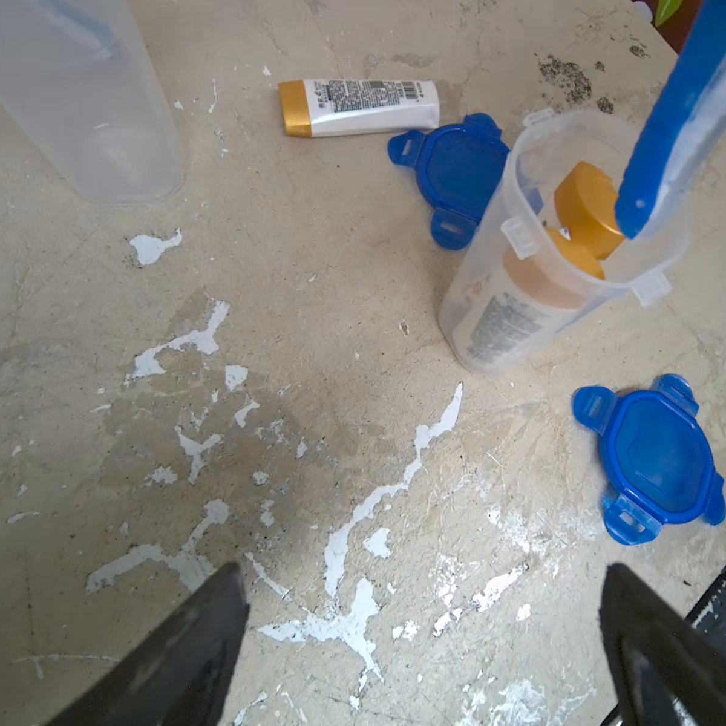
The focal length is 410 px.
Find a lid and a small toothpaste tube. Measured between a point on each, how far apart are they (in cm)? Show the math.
Lid: at (654, 447), depth ≈ 28.6 cm
Small toothpaste tube: at (324, 107), depth ≈ 29.2 cm
Difference in the image plane ≈ 32.6 cm
Depth difference = 29.2 - 28.6 = 0.6 cm
Total distance = √(difference in the image plane² + depth difference²) = √(32.6² + 0.6²) = 32.6 cm
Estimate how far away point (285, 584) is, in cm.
22.4
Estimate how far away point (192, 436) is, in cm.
23.5
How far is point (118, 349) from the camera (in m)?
0.239
